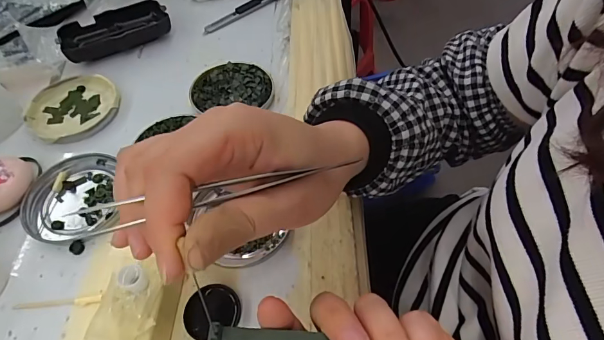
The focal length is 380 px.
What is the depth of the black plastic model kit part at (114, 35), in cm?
41.8
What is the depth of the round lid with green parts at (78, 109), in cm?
36.4
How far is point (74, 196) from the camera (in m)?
0.301
